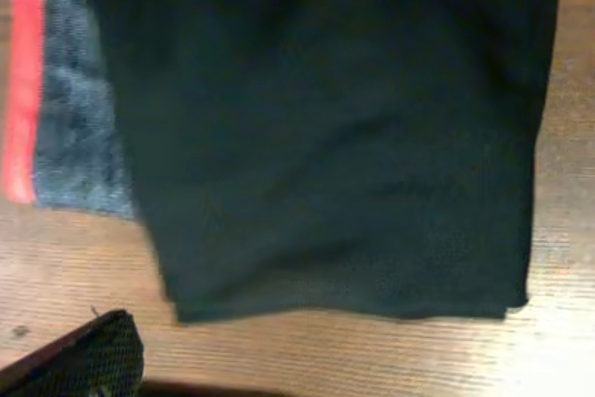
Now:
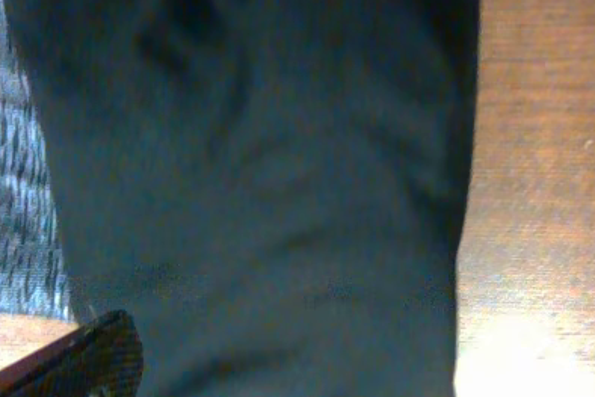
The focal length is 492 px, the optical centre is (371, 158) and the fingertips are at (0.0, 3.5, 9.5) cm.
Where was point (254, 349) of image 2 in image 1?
[316, 244]
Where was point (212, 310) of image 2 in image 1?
[272, 206]
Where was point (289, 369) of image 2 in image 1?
[353, 265]
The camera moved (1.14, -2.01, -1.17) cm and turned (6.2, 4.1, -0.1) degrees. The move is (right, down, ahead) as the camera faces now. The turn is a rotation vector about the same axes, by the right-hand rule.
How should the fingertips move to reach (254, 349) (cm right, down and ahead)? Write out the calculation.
Same point in image 1: (316, 244)
Lens distortion: small
With the camera's turn undone = (316, 244) rotated by (-6.2, -4.1, 0.1) degrees = (278, 301)
Parallax in y = 301 - 349 = -48 px
Pixels from centre = 301 - 158 = 143 px
Depth = (focal length · move down - pixels from centre · move ahead) / parallax = (492 · (-2.01) - 143 · (-1.17)) / (-48) = (-988.92 - (-167.31)) / (-48) = -821.61 / (-48) = 17.1 cm
Right of the camera = (x - centre x) · depth / focal length = (254 - 371) · 17.1 / 492 = -4.1 cm
Down from the camera = (y - centre y) · depth / focal length = (349 - 158) · 17.1 / 492 = 6.6 cm
Offset = (right, down, depth) - fingertips = (-4.1, 6.6, 17.1) - (0.0, 3.5, 9.5) = (-4.1, 3.1, 7.6) cm
Would closing now pinch that exact spot? no
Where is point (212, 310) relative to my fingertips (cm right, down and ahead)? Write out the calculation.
Same point in image 1: (272, 206)
Lens distortion: small
With the camera's turn undone = (272, 206) rotated by (-6.2, -4.1, 0.1) degrees = (233, 262)
Parallax in y = 262 - 310 = -48 px
Pixels from centre = 262 - 158 = 104 px
Depth = (focal length · move down - pixels from centre · move ahead) / parallax = (492 · (-2.01) - 104 · (-1.17)) / (-48) = (-988.92 - (-121.68)) / (-48) = -867.24 / (-48) = 18.1 cm
Right of the camera = (x - centre x) · depth / focal length = (212 - 371) · 18.1 / 492 = -5.8 cm
Down from the camera = (y - centre y) · depth / focal length = (310 - 158) · 18.1 / 492 = 5.6 cm
Offset = (right, down, depth) - fingertips = (-5.8, 5.6, 18.1) - (0.0, 3.5, 9.5) = (-5.8, 2.1, 8.6) cm
Would closing now pinch that exact spot? no
